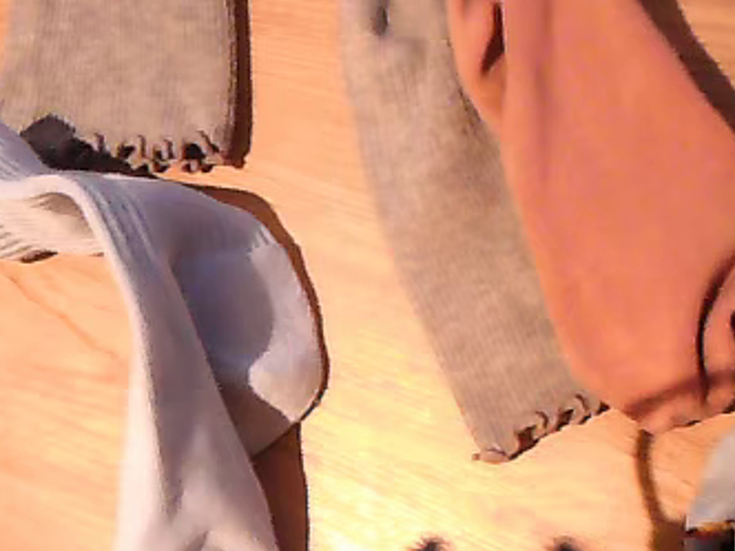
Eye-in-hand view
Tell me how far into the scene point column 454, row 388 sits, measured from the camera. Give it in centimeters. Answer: about 29.0 cm
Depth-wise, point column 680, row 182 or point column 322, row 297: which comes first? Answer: point column 680, row 182
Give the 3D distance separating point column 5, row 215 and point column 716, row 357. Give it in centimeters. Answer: about 20.5 cm
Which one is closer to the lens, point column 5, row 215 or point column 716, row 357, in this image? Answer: point column 716, row 357
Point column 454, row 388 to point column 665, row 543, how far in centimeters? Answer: about 7.4 cm
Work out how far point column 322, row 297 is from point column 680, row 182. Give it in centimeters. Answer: about 11.7 cm
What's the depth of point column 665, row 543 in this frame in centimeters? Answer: about 26.9 cm
